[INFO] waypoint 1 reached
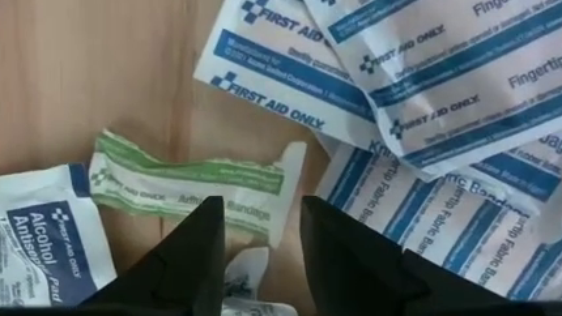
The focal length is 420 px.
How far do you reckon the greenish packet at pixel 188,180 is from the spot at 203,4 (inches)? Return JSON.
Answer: {"answer_in": 1.8}
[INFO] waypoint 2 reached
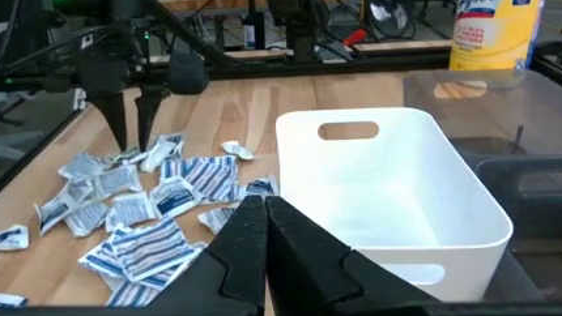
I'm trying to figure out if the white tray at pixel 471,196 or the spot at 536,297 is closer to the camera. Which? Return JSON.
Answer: {"answer": "spot at 536,297"}
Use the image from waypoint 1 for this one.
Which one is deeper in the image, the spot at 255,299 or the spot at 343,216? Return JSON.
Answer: {"answer": "spot at 255,299"}
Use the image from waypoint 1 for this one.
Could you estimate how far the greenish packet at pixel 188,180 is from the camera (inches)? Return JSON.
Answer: {"answer_in": 4.5}
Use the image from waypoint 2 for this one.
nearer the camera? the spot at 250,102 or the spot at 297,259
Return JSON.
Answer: {"answer": "spot at 297,259"}
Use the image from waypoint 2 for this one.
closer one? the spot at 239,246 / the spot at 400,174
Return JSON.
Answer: {"answer": "spot at 239,246"}
